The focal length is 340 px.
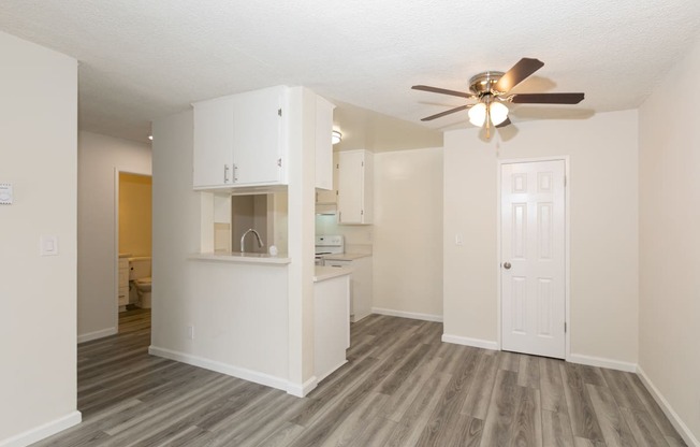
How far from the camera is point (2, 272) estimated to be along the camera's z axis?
2023mm

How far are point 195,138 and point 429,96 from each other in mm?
2143

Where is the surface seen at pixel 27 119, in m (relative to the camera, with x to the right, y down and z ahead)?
(-1.99, -0.64, 2.13)

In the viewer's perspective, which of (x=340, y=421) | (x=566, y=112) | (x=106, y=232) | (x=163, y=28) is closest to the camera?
(x=163, y=28)

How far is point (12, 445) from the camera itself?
203 centimetres

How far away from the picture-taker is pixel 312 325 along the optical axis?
2.89 meters

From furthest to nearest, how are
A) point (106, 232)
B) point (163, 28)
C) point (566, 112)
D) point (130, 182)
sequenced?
point (130, 182) > point (106, 232) > point (566, 112) > point (163, 28)

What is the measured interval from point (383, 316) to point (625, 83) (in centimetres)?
392

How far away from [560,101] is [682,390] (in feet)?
6.66

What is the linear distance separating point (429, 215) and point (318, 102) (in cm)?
267

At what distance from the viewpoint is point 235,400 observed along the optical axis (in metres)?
2.67

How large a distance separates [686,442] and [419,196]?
3.60 metres

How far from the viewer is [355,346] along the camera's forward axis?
3885 millimetres

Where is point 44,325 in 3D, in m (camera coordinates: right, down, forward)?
(-1.95, 0.65, 2.20)

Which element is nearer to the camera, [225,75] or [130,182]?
[225,75]

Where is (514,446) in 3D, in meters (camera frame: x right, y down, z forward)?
(1.01, 1.37, 2.12)

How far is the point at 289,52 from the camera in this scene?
86.1 inches

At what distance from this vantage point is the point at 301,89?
2750 millimetres

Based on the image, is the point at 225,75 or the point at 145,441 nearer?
the point at 145,441

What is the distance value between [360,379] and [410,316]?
223 centimetres

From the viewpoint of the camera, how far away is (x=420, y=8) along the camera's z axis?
5.63 ft

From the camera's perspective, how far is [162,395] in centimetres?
274

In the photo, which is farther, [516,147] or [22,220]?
[516,147]
